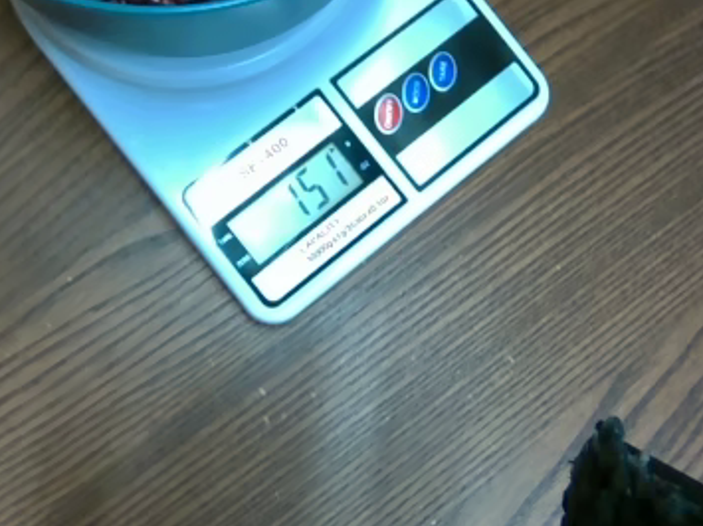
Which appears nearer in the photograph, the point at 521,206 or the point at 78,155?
the point at 78,155

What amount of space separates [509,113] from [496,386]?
4.24 inches

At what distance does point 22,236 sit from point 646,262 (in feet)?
0.83

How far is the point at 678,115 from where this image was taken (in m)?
0.29

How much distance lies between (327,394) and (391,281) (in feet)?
0.17

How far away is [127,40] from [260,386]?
0.439 feet

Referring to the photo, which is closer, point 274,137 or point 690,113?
point 274,137

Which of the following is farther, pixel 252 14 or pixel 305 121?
pixel 305 121

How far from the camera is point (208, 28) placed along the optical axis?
0.585 ft

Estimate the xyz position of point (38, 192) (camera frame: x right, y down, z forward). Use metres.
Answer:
(-0.127, -0.028, 0.247)

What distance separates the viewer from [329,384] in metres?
0.25

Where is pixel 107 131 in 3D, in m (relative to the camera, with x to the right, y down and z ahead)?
(-0.093, -0.050, 0.235)

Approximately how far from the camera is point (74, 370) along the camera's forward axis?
238 millimetres

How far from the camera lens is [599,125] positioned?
28.4 cm

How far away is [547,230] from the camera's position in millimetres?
273

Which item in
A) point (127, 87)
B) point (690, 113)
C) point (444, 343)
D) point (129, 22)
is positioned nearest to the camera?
point (129, 22)

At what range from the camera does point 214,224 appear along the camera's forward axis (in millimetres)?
236

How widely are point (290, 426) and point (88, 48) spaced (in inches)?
6.21

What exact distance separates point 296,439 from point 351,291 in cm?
6.1

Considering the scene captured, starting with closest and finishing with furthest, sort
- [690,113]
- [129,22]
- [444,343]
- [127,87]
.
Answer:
[129,22]
[127,87]
[444,343]
[690,113]

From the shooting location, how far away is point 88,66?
0.23 metres

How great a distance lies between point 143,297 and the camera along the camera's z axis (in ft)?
0.81

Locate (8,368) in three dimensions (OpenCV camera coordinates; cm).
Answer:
(-13.1, 4.1, 23.4)
